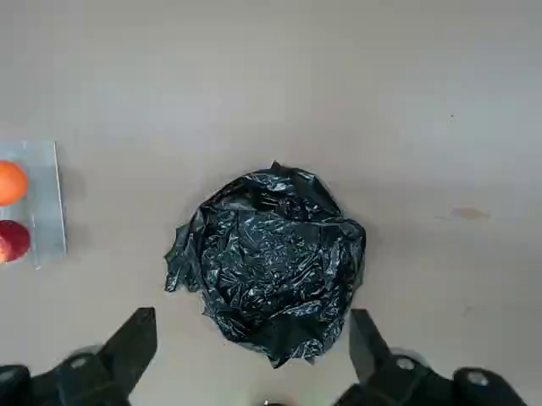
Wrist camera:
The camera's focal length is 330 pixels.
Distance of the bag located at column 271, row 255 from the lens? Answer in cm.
64.9 centimeters from the camera.

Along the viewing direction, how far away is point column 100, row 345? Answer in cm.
It's roughly 70.6 centimeters from the lens.

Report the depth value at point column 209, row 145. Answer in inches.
It's about 24.4 inches away.

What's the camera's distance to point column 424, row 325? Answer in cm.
It's about 68.5 centimeters away.

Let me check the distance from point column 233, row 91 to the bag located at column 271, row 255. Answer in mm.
Estimated: 317 millimeters.

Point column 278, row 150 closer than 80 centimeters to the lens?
yes

